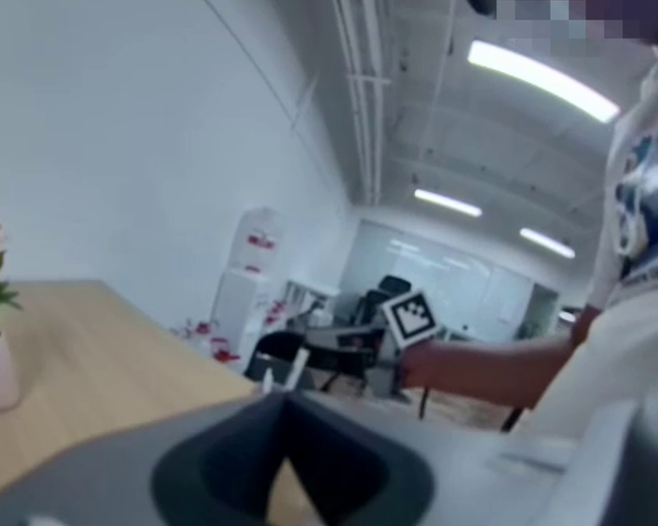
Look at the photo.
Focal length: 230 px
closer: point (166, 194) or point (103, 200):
Point (103, 200).
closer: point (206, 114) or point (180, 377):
Point (180, 377).
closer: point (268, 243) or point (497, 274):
Point (268, 243).
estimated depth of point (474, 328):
455.0cm.
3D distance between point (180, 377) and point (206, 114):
121.7cm.
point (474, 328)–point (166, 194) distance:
555.3cm.
